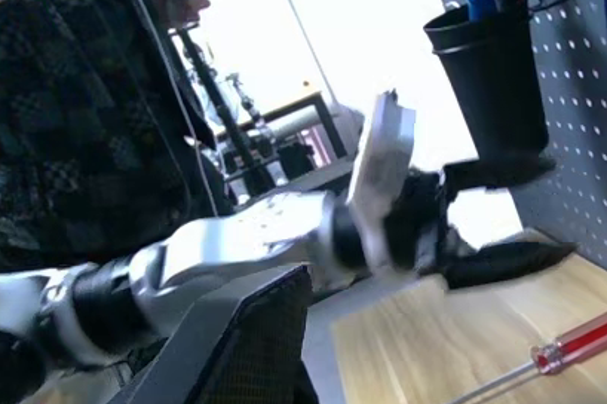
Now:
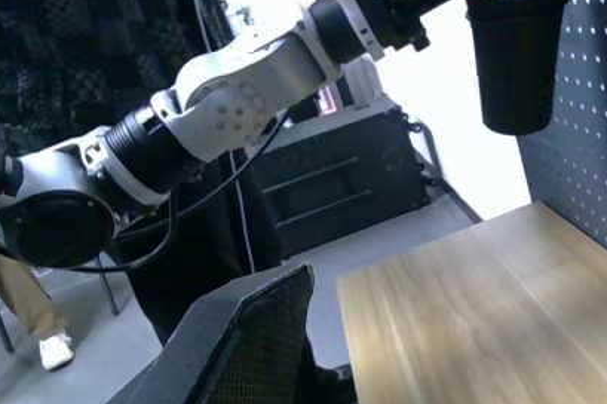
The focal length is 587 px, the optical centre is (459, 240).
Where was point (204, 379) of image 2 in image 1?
on the gripper
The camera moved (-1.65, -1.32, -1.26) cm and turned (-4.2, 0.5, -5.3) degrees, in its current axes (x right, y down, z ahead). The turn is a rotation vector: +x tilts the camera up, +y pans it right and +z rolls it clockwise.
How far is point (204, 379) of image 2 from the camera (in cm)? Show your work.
Same point in image 1: it moves with the camera, so can't triangulate
Estimated depth ~ 6.5 cm
